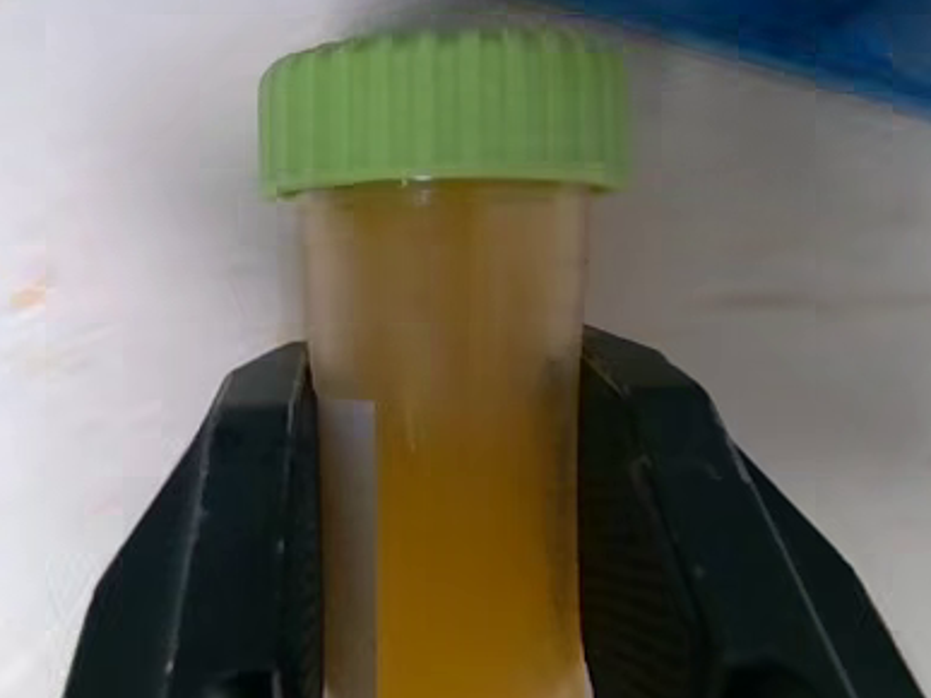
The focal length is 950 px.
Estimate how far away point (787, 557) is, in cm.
6.3
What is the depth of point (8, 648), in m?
0.116
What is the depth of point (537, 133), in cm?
7.6
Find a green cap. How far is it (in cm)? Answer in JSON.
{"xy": [467, 104], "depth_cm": 7.5}
